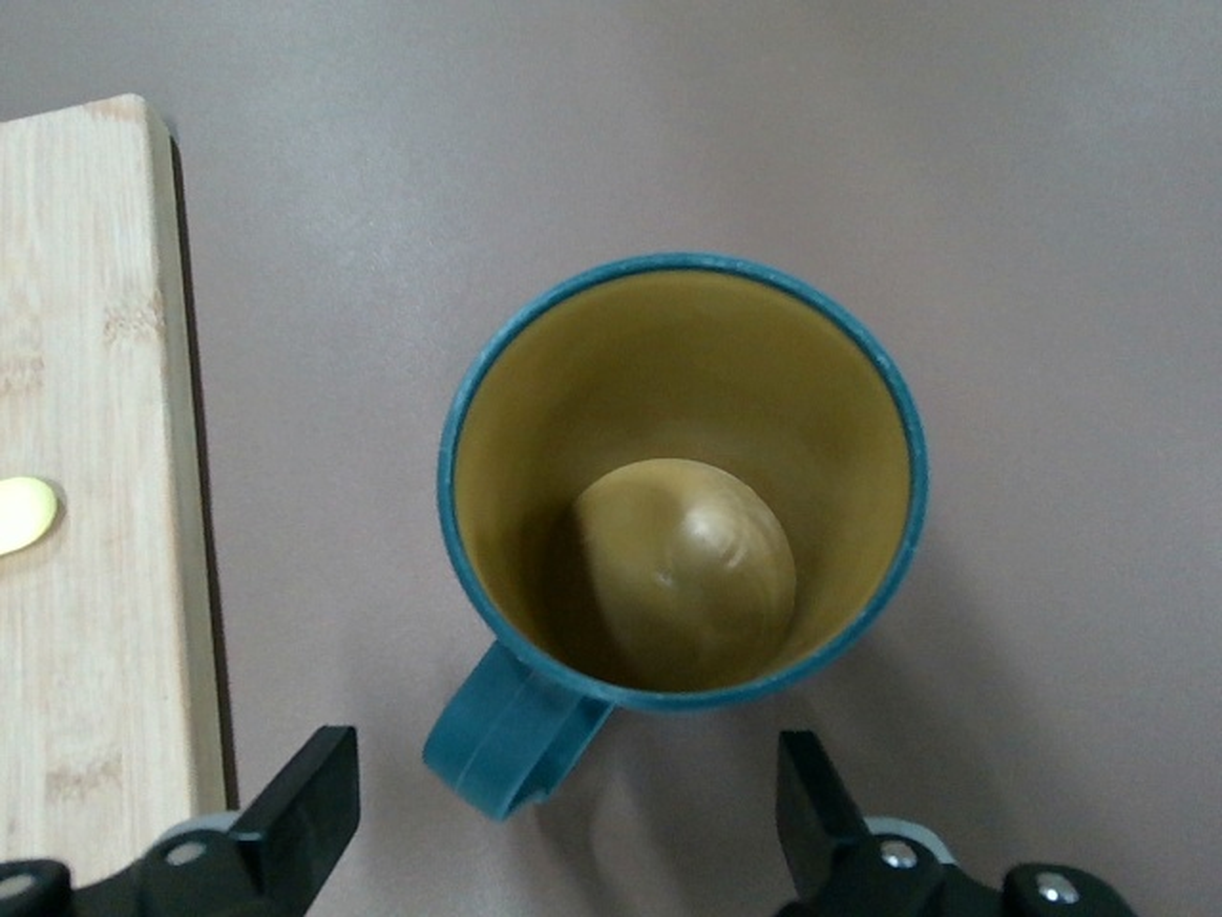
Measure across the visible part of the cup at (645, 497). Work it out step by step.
Real span ≈ 8.2 cm
Opposite edges: (461, 583), (901, 379)
Span in pixels = √((901 − 461)² + (583 − 379)²) = 485 px
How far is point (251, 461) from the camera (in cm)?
23.5
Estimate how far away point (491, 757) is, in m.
0.121
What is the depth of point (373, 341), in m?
0.251
